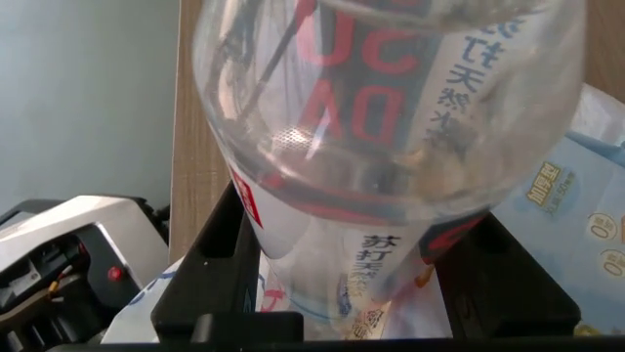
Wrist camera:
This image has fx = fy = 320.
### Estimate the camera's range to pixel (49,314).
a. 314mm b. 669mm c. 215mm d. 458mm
b

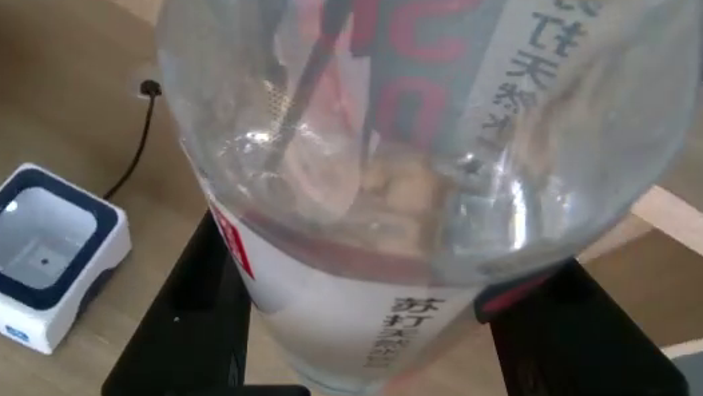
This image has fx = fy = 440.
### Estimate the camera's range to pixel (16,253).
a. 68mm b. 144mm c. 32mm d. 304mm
d

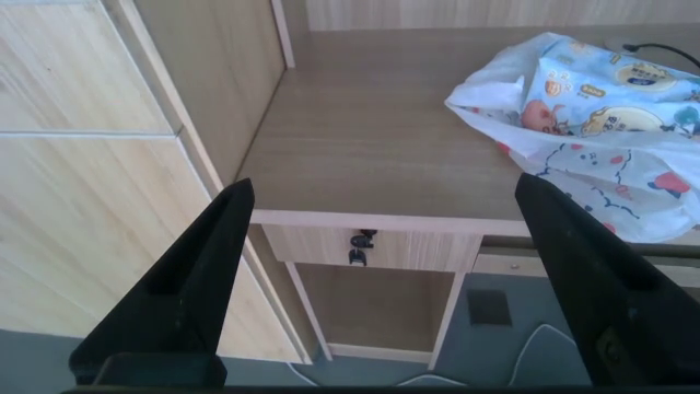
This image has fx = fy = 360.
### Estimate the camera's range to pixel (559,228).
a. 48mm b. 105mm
b

